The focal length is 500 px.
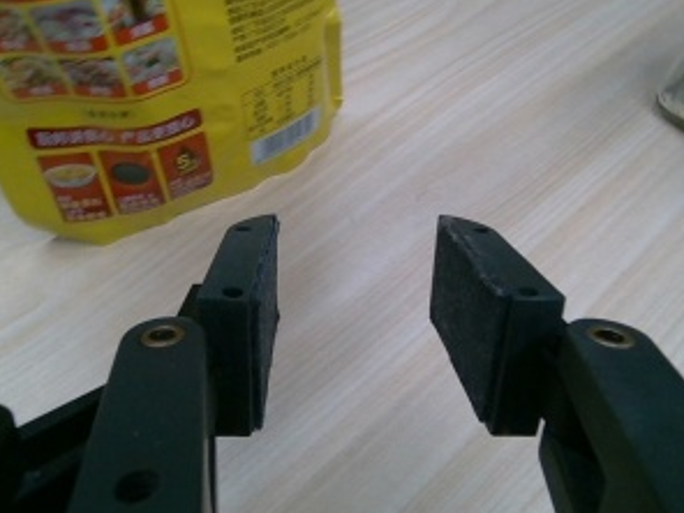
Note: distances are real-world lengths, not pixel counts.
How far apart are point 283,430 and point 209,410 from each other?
88 millimetres

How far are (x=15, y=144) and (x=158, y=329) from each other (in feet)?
0.357

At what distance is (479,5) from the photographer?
28.7 cm

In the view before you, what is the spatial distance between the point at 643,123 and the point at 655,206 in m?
0.052

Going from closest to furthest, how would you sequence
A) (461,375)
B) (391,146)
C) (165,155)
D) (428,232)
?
(461,375), (165,155), (428,232), (391,146)

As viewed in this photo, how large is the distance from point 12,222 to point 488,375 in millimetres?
182

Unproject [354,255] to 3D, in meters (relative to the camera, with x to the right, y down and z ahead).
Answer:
(0.004, 0.000, 0.183)

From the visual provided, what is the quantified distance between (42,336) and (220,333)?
0.112m

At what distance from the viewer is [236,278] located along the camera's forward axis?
0.275 feet

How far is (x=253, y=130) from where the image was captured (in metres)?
0.172

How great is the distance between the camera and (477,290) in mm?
88

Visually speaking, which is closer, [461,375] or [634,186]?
[461,375]

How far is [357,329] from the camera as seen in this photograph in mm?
166

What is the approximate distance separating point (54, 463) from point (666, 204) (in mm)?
224

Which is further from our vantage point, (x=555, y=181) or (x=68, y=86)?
(x=555, y=181)

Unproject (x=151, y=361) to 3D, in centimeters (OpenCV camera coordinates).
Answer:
(-2.6, 1.4, 6.7)

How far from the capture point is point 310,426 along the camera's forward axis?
0.146m

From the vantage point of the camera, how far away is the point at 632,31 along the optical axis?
0.278 m

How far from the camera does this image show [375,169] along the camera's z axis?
0.208 m

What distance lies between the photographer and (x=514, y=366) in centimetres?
8.2

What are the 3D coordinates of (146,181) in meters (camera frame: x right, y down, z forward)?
(-0.064, -0.025, 0.163)

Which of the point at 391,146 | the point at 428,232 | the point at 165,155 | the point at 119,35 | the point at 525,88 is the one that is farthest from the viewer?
the point at 525,88

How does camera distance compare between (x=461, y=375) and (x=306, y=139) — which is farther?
(x=306, y=139)
